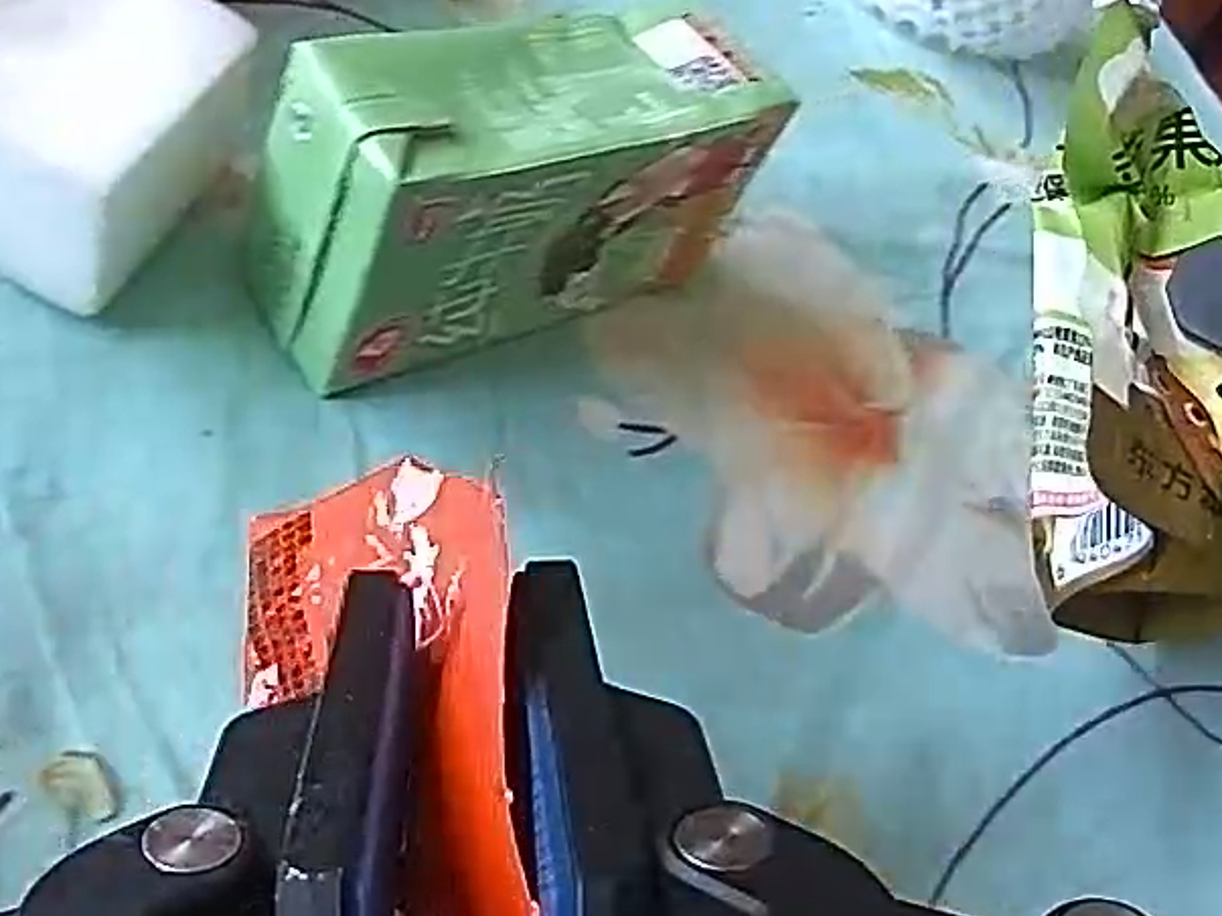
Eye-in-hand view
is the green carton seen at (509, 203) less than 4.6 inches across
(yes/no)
yes
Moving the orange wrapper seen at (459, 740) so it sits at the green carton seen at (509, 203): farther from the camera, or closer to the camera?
farther
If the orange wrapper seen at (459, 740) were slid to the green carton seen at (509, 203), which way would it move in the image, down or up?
up
